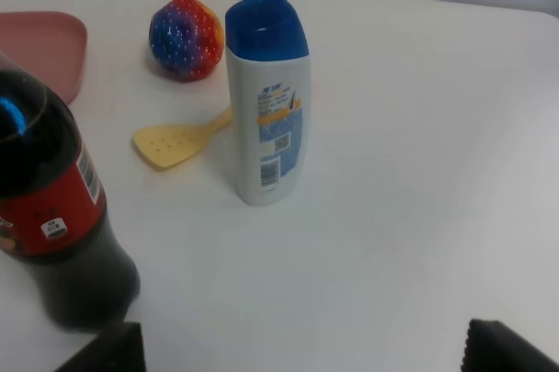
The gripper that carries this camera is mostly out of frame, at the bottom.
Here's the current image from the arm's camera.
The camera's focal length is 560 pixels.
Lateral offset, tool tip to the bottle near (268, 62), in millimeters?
Left by 11 millimeters.

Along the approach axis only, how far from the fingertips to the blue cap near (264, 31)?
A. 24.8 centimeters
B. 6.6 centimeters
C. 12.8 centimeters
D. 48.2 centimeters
A.

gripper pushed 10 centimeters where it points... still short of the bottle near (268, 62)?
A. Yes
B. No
A.

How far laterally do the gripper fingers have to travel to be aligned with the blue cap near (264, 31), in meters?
Left by 0.014 meters.

